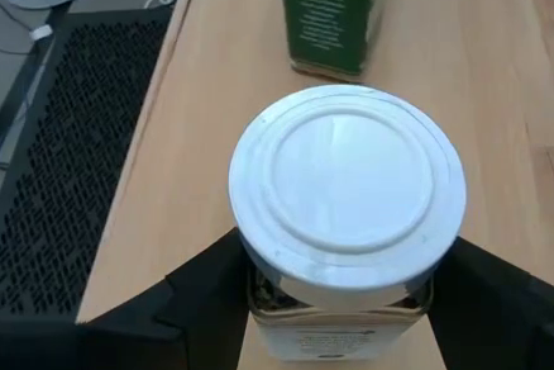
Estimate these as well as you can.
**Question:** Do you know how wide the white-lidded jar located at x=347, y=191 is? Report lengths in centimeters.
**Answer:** 4.5 centimeters.

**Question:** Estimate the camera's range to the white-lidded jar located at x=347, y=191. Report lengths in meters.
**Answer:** 0.077 meters.

